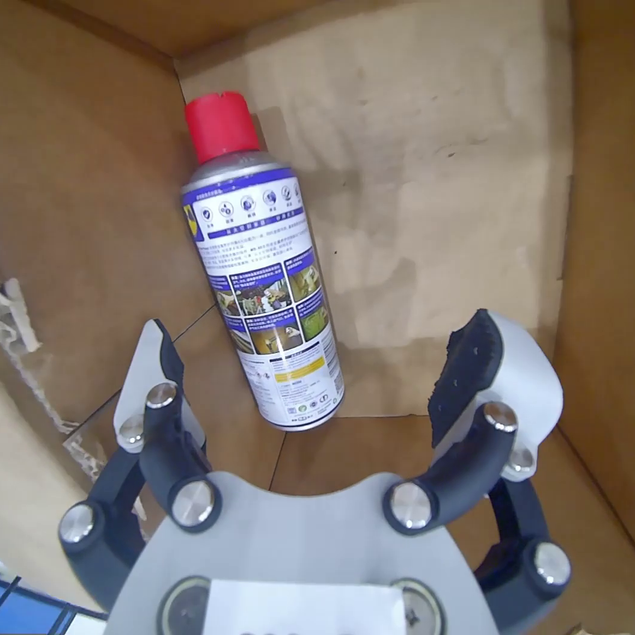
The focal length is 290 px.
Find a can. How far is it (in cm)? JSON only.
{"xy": [265, 287], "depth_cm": 15.0}
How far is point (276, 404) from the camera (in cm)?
18.2
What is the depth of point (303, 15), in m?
0.144
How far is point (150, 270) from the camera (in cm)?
13.2
